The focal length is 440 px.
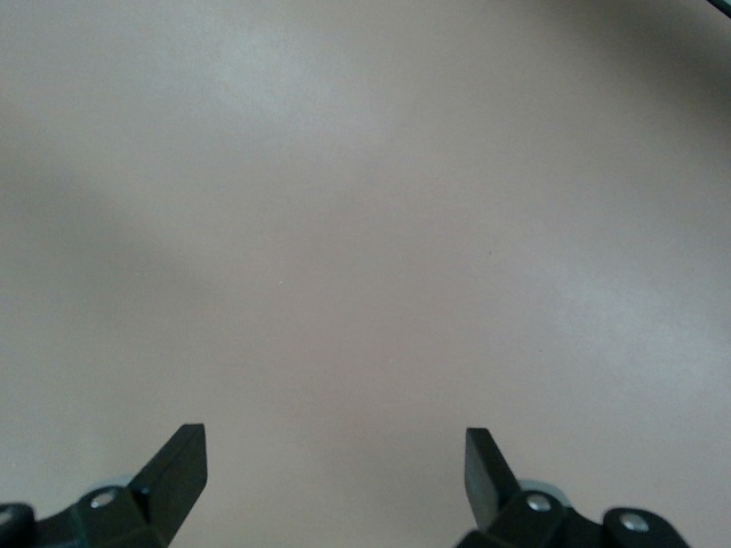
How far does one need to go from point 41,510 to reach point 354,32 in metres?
0.687

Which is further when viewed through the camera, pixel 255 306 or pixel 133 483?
pixel 255 306

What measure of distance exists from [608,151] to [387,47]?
27.5 cm

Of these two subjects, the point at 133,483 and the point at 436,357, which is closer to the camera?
the point at 133,483

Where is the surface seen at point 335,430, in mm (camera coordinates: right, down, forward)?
(-39, 185, 527)

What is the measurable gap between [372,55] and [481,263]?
0.871 feet

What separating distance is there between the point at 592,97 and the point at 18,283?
0.703 metres

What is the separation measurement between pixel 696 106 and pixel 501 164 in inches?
8.85

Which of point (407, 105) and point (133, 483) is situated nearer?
point (133, 483)

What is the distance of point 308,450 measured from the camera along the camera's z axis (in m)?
0.529

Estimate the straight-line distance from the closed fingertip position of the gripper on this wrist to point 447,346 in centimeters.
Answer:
36.8

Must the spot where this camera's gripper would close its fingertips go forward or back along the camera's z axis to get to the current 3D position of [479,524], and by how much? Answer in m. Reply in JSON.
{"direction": "back", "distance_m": 0.030}

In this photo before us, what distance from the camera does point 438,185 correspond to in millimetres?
504

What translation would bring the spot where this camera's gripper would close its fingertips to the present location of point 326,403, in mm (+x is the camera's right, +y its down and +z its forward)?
(-39, 92, 361)

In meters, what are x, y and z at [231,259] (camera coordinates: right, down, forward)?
(-0.160, -0.019, 0.515)

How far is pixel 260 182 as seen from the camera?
508 millimetres

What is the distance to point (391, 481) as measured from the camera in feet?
1.735

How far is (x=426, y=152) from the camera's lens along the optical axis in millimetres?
501

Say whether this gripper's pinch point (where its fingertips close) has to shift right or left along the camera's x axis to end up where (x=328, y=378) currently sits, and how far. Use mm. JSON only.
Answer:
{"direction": "left", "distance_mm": 36}

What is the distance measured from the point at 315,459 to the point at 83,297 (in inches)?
13.32

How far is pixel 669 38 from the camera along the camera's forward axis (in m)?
0.486

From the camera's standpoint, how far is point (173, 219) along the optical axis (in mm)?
514

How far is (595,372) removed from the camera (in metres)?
0.513

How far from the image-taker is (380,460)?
20.76 inches

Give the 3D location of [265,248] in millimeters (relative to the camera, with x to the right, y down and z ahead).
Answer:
(-119, -32, 513)
